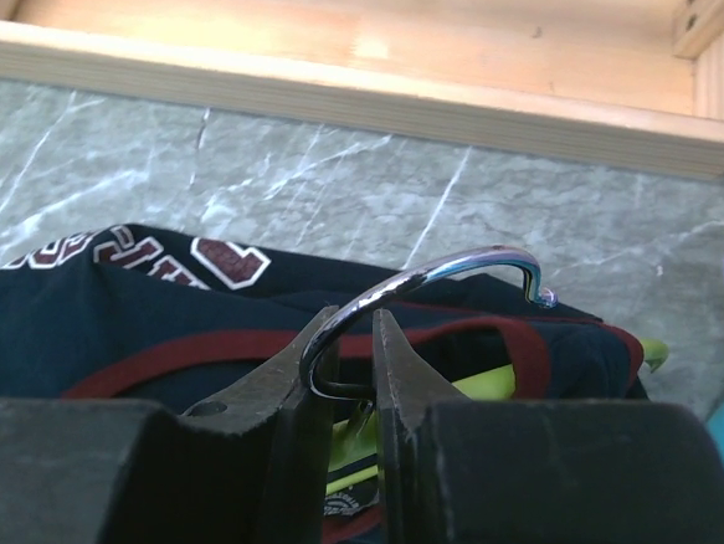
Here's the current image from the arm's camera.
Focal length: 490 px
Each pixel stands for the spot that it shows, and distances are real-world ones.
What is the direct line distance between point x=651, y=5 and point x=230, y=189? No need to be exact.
Just about 36 centimeters.

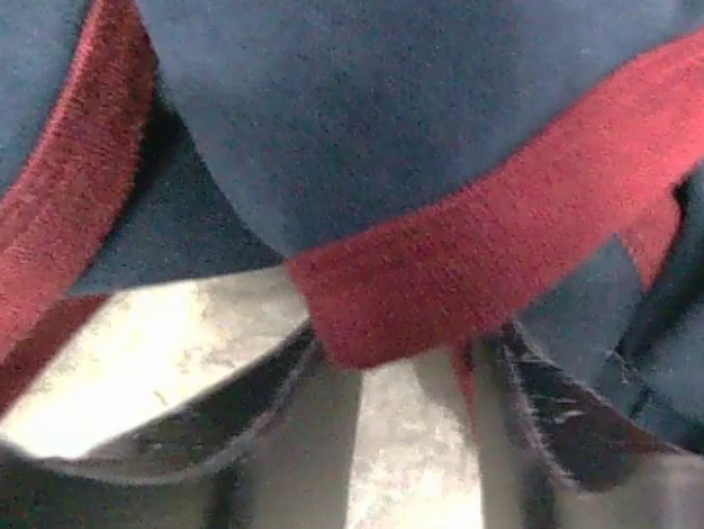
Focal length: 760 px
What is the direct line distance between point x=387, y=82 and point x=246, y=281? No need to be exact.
Just about 7 centimeters.

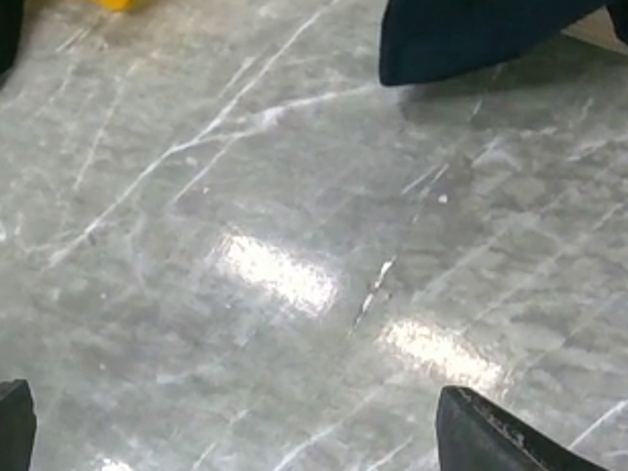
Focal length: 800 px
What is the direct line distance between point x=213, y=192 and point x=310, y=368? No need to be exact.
Just about 13 centimeters.

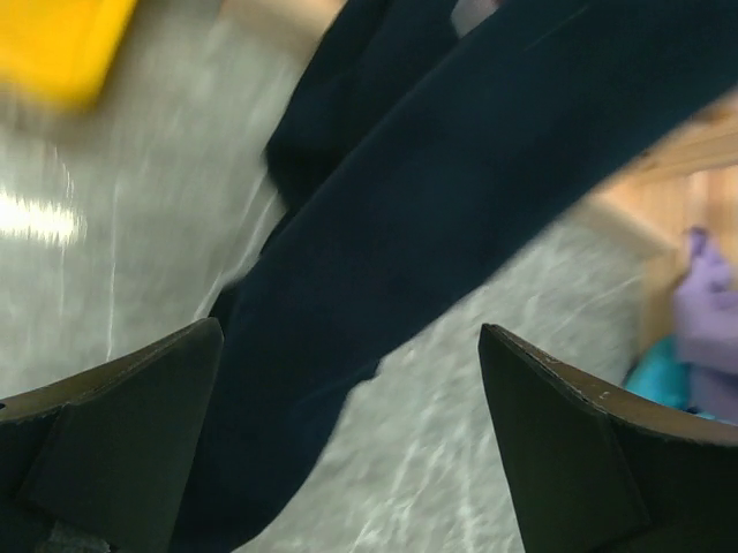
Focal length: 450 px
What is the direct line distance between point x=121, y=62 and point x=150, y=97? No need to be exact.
Just about 2 centimeters.

